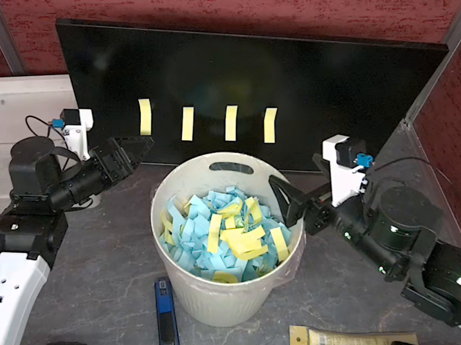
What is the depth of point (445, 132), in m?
1.105
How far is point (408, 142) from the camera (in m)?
1.206
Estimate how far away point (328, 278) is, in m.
0.898
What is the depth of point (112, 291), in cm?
87.3
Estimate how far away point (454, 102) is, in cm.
106.4
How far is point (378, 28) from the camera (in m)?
1.041
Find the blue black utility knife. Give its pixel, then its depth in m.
(165, 301), 0.830 m
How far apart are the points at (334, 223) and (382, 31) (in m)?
0.726
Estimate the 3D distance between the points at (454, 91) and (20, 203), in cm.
110.3
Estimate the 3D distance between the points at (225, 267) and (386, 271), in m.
0.297
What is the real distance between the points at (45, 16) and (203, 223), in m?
0.696
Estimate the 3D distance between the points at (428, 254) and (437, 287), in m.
0.044
